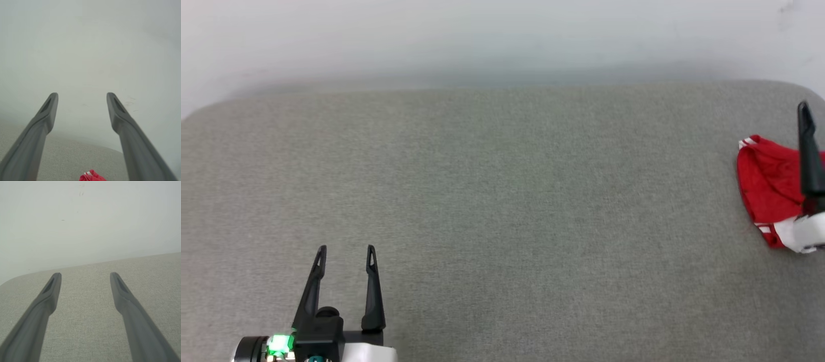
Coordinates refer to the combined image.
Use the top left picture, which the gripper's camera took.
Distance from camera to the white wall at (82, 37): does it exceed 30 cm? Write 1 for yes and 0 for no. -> 1
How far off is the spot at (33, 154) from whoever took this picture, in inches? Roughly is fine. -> 2 in.
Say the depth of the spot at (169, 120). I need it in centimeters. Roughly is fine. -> 63 cm.
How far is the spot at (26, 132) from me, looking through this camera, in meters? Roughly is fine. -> 0.07 m.
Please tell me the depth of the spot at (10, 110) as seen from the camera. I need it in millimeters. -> 592 mm.
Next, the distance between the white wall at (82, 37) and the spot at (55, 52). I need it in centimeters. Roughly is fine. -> 13 cm.
